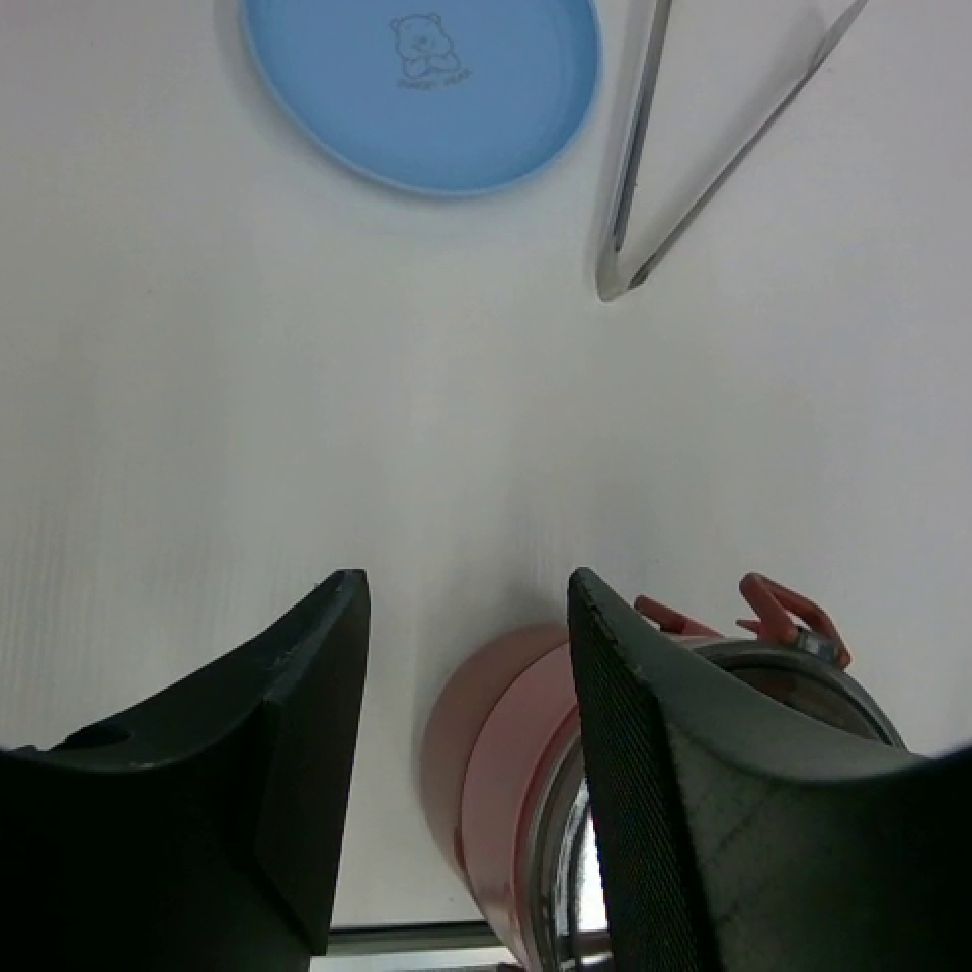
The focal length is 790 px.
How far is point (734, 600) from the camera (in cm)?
45.7
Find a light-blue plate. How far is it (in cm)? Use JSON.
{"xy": [436, 96], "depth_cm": 43.9}
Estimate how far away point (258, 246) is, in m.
0.41
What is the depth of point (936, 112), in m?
0.54
